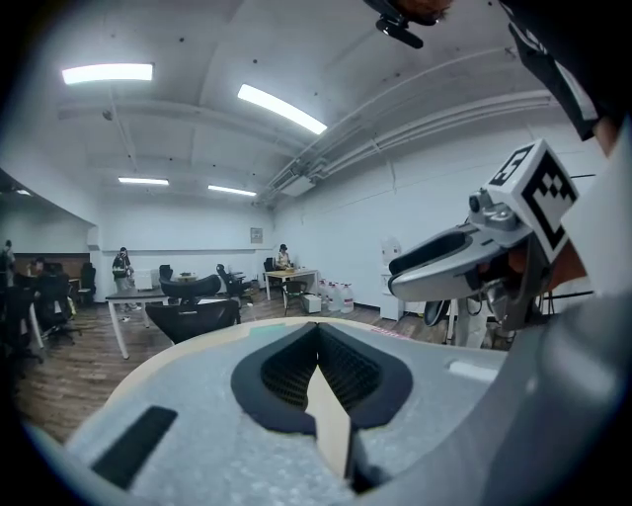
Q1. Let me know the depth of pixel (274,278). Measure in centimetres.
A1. Somewhere near 480.2cm.

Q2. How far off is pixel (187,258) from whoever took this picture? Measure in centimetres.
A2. Approximately 356.6cm.

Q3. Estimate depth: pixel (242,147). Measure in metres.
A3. Approximately 2.672m.

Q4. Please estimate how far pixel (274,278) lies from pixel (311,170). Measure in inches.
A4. That's roughly 136.3in.

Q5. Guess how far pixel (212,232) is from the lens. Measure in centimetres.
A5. The depth is 409.0cm.

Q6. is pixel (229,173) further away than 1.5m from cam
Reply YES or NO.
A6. YES.

